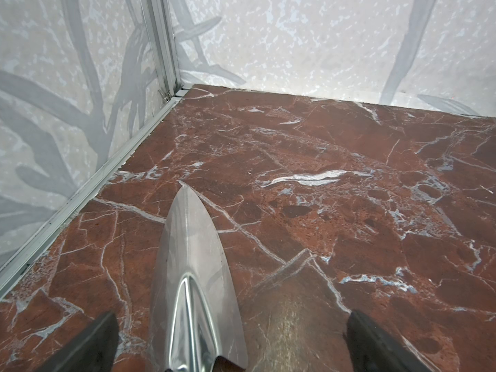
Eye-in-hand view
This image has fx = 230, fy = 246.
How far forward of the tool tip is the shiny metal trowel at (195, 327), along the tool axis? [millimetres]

29 millimetres

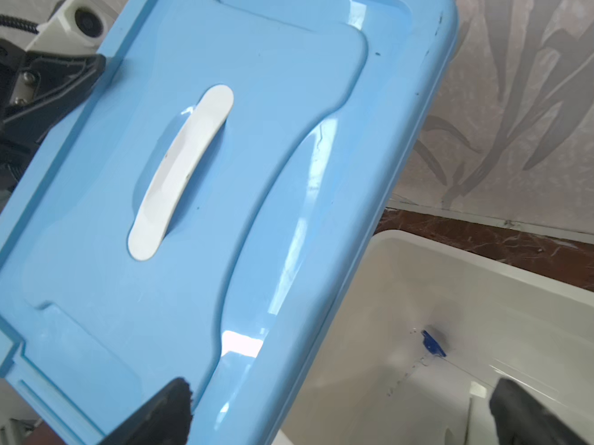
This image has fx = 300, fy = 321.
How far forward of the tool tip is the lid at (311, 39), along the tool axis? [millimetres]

150 millimetres

